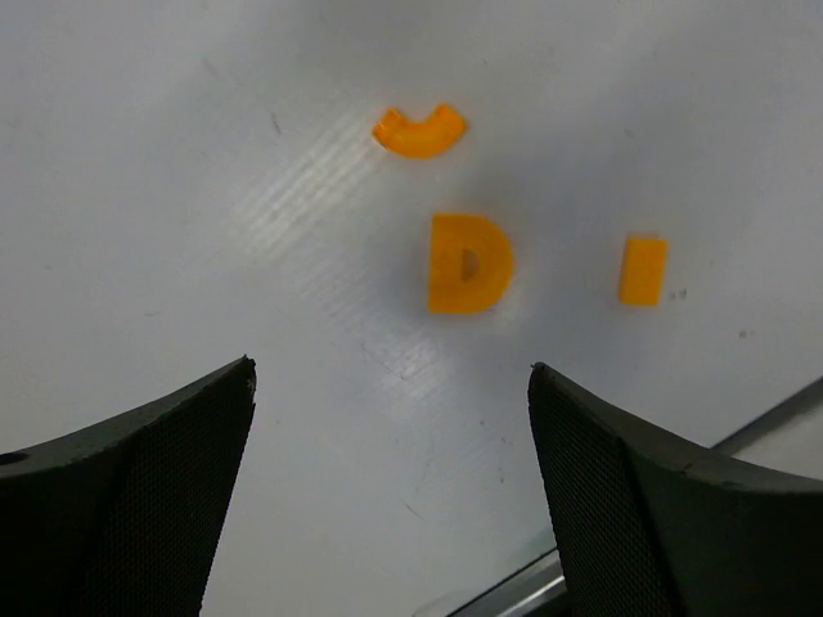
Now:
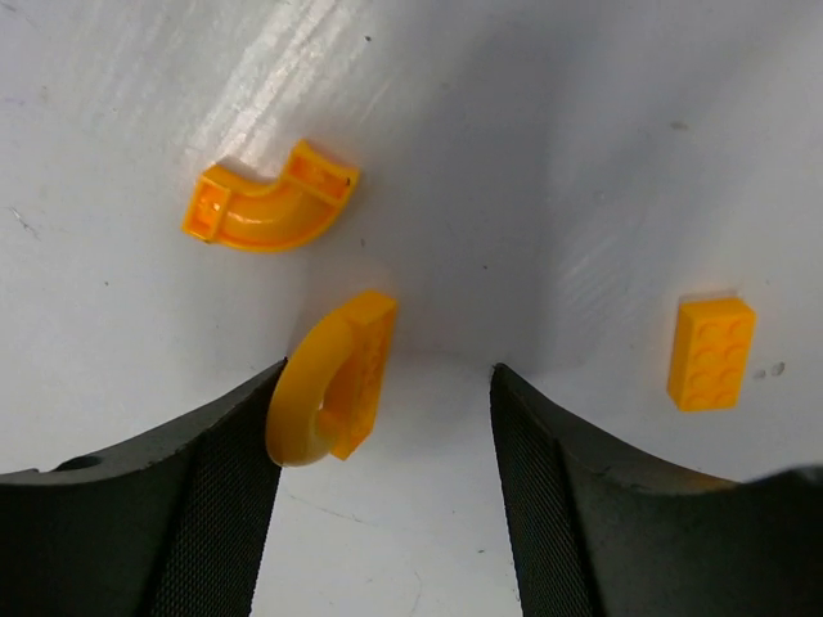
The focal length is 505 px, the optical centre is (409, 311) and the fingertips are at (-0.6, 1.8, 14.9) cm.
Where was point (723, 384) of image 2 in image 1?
[649, 291]
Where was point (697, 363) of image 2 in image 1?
[634, 272]
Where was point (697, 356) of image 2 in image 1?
[634, 268]
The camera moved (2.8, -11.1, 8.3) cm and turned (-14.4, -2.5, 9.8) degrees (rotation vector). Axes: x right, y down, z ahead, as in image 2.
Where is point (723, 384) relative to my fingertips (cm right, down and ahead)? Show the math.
Same point in image 1: (649, 291)
Lens distortion: small
With the camera's turn undone = (649, 291) rotated by (14.4, 2.5, -9.8) degrees = (672, 112)
Parallax in y = 112 - 384 = -272 px
Pixels from centre = 112 - 311 = -199 px
Depth = (focal length · move down - pixels from centre · move ahead) / parallax = (505 · (-11.1) - (-199) · 8.3) / (-272) = (-5605.5 - (-1651.7)) / (-272) = -3953.8 / (-272) = 14.5 cm
Right of the camera = (x - centre x) · depth / focal length = (723 - 409) · 14.5 / 505 = 9.0 cm
Down from the camera = (y - centre y) · depth / focal length = (384 - 311) · 14.5 / 505 = 2.1 cm
From the fingertips = (right, down, depth) - fingertips = (9.0, 2.1, 14.5) - (-0.6, 1.8, 14.9) = (9.6, 0.3, -0.4) cm
Between the fingers? no
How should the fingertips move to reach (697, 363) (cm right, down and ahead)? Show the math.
Same point in image 1: (634, 272)
Lens distortion: small
With the camera's turn undone = (634, 272) rotated by (14.4, 2.5, -9.8) degrees = (654, 93)
Parallax in y = 93 - 363 = -270 px
Pixels from centre = 93 - 311 = -218 px
Depth = (focal length · move down - pixels from centre · move ahead) / parallax = (505 · (-11.1) - (-218) · 8.3) / (-270) = (-5605.5 - (-1809.4)) / (-270) = -3796.1 / (-270) = 14.1 cm
Right of the camera = (x - centre x) · depth / focal length = (697 - 409) · 14.1 / 505 = 8.0 cm
Down from the camera = (y - centre y) · depth / focal length = (363 - 311) · 14.1 / 505 = 1.5 cm
From the fingertips = (right, down, depth) - fingertips = (8.0, 1.5, 14.1) - (-0.6, 1.8, 14.9) = (8.6, -0.3, -0.8) cm
Between the fingers? no
